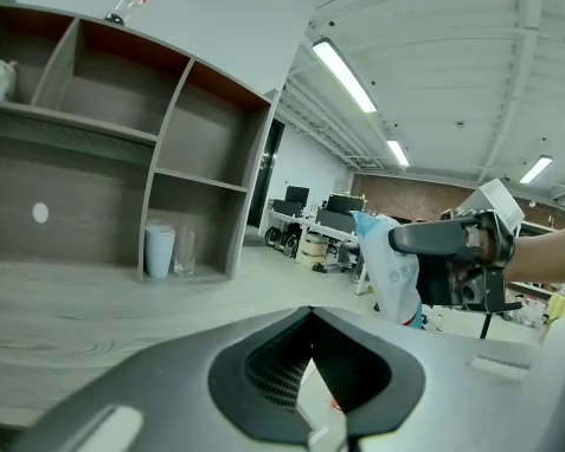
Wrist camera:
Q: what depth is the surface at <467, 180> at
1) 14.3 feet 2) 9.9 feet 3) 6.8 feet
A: 2
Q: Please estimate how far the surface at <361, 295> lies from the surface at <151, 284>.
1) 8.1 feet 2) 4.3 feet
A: 1
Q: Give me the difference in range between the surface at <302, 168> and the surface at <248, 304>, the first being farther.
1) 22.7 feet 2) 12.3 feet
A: 2
